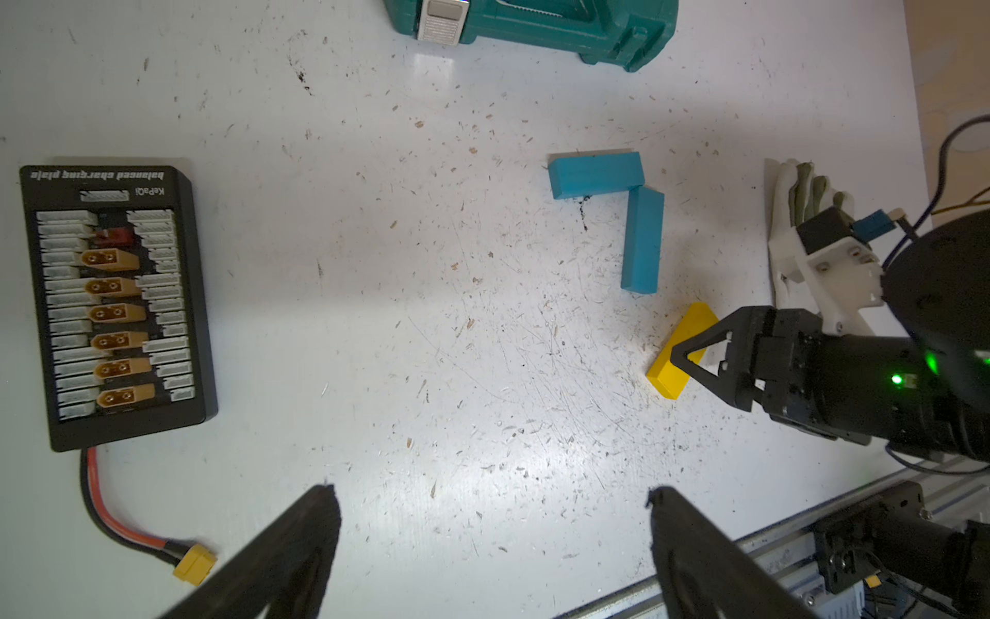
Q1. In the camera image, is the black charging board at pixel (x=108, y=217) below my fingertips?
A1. no

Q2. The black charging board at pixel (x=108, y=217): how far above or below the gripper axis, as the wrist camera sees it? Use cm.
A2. up by 4.2 centimetres

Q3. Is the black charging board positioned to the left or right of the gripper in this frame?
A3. left

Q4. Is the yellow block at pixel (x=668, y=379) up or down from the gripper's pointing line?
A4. down

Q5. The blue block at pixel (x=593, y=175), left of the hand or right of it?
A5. right

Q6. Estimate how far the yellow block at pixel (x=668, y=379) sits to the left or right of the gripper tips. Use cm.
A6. right by 16.1 centimetres

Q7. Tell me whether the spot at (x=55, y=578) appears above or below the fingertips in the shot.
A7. below

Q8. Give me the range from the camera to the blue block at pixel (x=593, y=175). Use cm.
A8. 30.4 centimetres

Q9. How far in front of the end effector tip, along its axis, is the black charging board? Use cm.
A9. 13.5 centimetres

